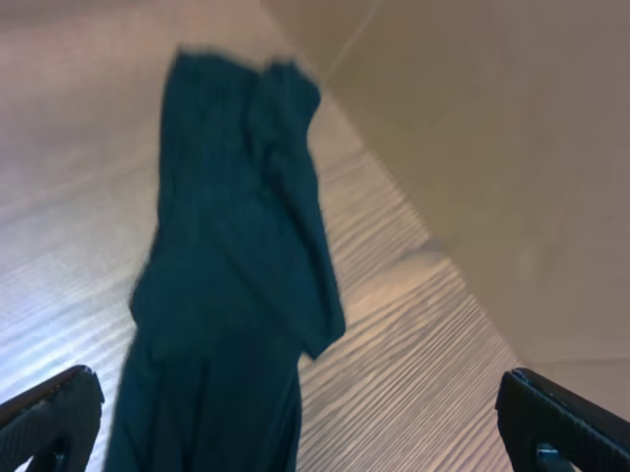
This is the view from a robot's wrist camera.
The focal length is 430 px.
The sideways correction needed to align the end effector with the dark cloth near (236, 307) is 0.052 m to the left.
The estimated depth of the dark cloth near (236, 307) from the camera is 0.355 m.
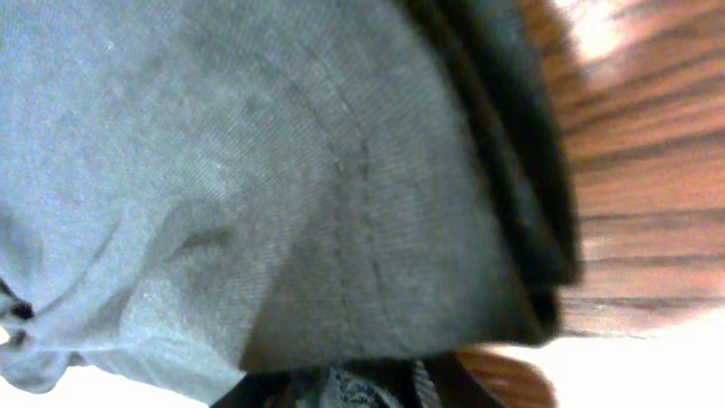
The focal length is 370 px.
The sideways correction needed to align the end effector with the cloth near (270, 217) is 0.019 m to the left.
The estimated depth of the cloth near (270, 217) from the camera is 0.080 m.
